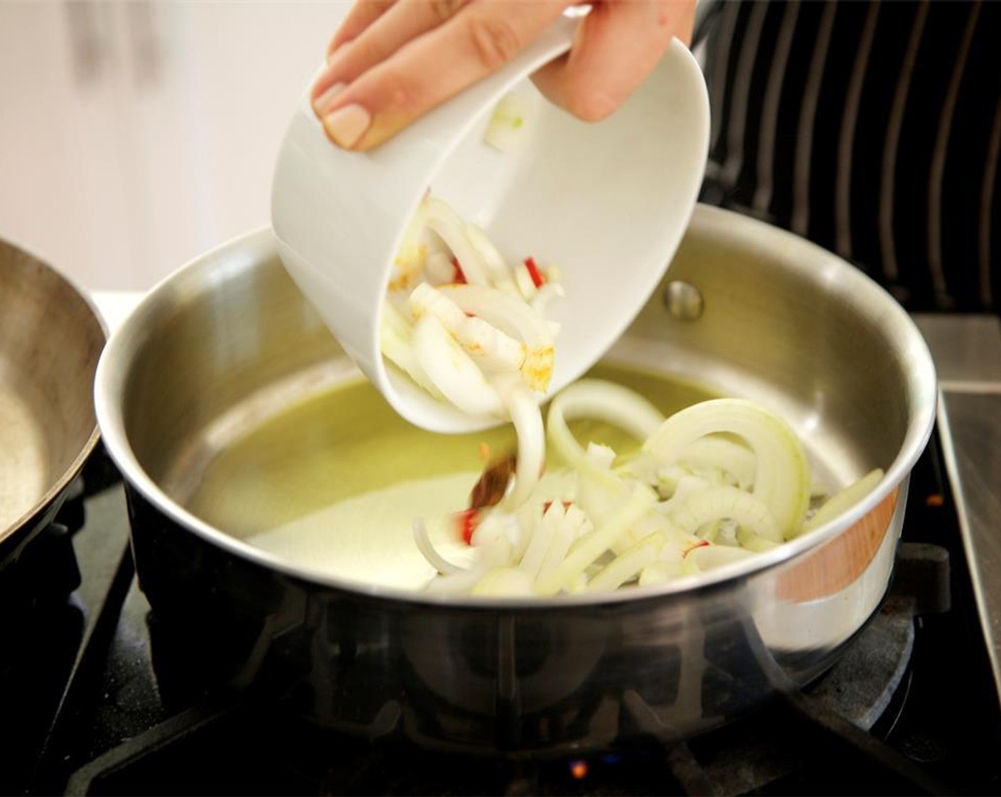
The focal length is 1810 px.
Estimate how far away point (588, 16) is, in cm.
55.9
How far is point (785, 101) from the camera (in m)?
0.921
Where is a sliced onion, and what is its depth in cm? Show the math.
Pixel: (764, 443)
Endpoints: (676, 413), (807, 489)
Size in the image = sqrt((807 - 676)**2 + (489 - 413)**2) = 151 px
True size ~ 5.4 cm
Depth = focal length * true size / size in the image = 1810 * 5.4 / 151 = 64.7 cm
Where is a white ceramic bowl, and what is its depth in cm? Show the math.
Pixel: (512, 198)
Endpoints: (284, 257), (704, 161)
Size in the image = sqrt((704 - 284)**2 + (257 - 161)**2) = 431 px
True size ~ 16.0 cm
Depth = focal length * true size / size in the image = 1810 * 16.0 / 431 = 67.2 cm
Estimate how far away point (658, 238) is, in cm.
68.0
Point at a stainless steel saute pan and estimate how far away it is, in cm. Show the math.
Pixel: (522, 647)
Endpoints: (132, 532), (907, 478)
Size in the image = sqrt((907 - 132)**2 + (532 - 478)**2) = 777 px
True size ~ 23.3 cm
Depth = focal length * true size / size in the image = 1810 * 23.3 / 777 = 54.3 cm
